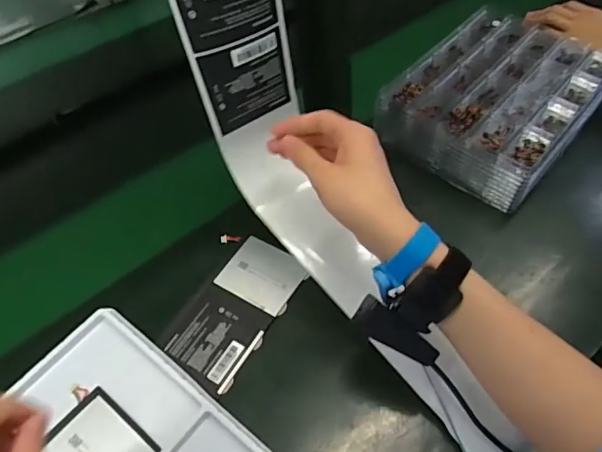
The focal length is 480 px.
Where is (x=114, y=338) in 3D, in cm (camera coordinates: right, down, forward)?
(-18.8, 11.3, 48.4)

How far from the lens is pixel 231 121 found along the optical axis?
43.9cm

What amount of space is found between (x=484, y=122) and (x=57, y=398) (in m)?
0.53

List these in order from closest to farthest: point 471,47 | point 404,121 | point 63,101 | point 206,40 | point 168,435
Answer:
point 206,40 → point 168,435 → point 404,121 → point 471,47 → point 63,101

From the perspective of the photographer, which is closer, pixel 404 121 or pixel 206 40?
pixel 206 40

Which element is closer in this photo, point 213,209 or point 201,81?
point 201,81

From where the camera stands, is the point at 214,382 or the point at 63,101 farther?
the point at 63,101

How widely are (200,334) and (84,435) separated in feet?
0.43

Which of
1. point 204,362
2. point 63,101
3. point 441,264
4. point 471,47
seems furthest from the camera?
point 63,101

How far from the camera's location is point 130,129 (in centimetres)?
81.2

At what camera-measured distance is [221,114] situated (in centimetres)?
43.0

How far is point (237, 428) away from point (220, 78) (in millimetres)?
306

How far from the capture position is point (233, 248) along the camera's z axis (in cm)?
55.0

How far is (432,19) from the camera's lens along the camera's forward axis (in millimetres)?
830

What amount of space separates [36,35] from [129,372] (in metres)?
0.78

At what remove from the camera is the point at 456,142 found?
550 millimetres

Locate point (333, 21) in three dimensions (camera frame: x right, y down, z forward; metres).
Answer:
(0.062, -0.384, 0.890)

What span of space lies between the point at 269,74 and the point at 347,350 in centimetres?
27.0

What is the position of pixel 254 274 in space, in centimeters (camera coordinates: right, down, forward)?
(-5.2, 5.3, 52.6)

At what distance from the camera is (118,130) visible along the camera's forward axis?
0.80 m

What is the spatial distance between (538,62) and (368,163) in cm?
38.0

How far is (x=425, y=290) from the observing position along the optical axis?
35.6 centimetres

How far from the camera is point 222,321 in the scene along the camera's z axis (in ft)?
1.63
